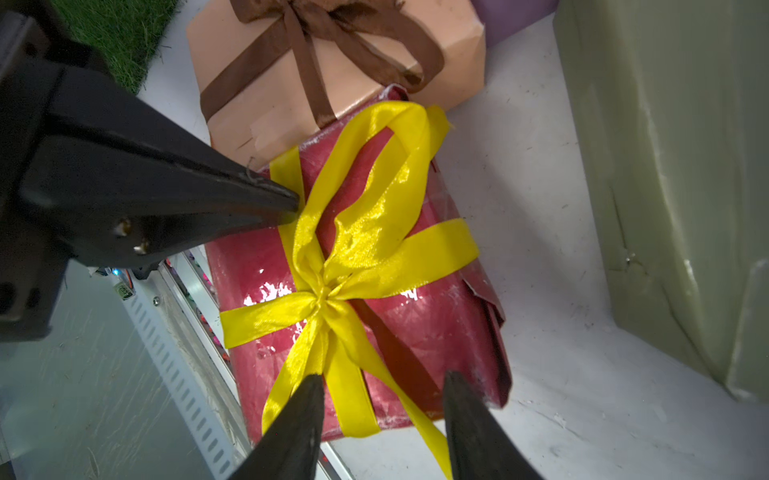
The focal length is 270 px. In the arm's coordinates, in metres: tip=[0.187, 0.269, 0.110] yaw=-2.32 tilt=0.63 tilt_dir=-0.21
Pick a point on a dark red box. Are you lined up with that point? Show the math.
Dark red box: pixel (436, 327)
Spot straight below the gripper: (398, 365)
Offset right in the image: about 0.016 m
Offset up in the image: about 0.016 m
Image right, in the arm's axes = (cos(yaw), sin(yaw)) = (cos(-2.32), sin(-2.32)) = (-0.681, -0.732)
Image up, in the arm's axes = (-sin(yaw), cos(yaw)) = (0.732, -0.681)
Move = offset right * image right + offset up * image up = 0.016 * (-0.681, -0.732) + 0.016 * (0.732, -0.681) = (0.001, -0.023) m
New position = tip + move = (0.187, 0.269) + (0.001, -0.023) = (0.188, 0.246) m
Distance to move = sqrt(0.001^2 + (-0.023)^2) = 0.023 m
Lined up (within 0.02 m)? 0.023 >= 0.02, so no
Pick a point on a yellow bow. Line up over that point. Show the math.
Yellow bow: pixel (322, 297)
Spot straight below the gripper: (398, 365)
Offset right in the image: about -0.034 m
Offset up in the image: about 0.026 m
Image right, in the arm's axes = (cos(yaw), sin(yaw)) = (cos(-2.32), sin(-2.32)) = (-0.681, -0.732)
Image up, in the arm's axes = (-sin(yaw), cos(yaw)) = (0.732, -0.681)
Move = offset right * image right + offset up * image up = -0.034 * (-0.681, -0.732) + 0.026 * (0.732, -0.681) = (0.042, 0.007) m
New position = tip + move = (0.187, 0.269) + (0.042, 0.007) = (0.229, 0.276) m
Distance to move = sqrt(0.042^2 + 0.007^2) = 0.043 m
Lined up to begin with (within 0.02 m)? 0.043 >= 0.02, so no
